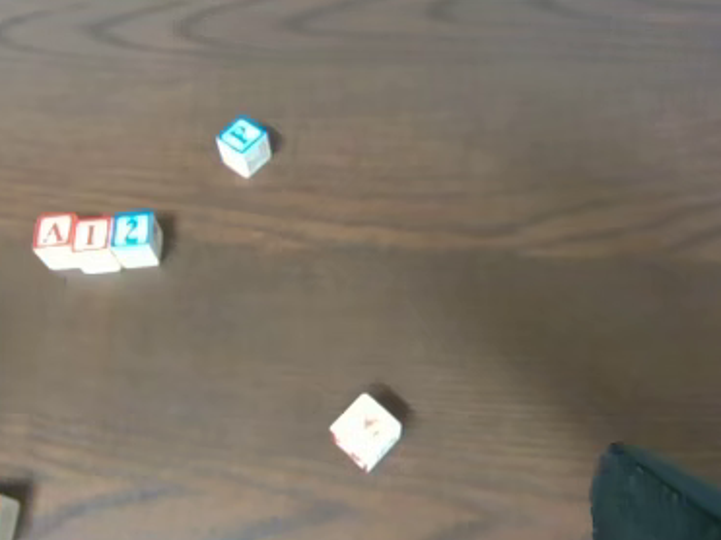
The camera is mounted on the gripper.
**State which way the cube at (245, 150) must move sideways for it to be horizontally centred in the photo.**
right

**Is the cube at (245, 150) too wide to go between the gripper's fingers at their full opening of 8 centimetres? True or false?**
False.

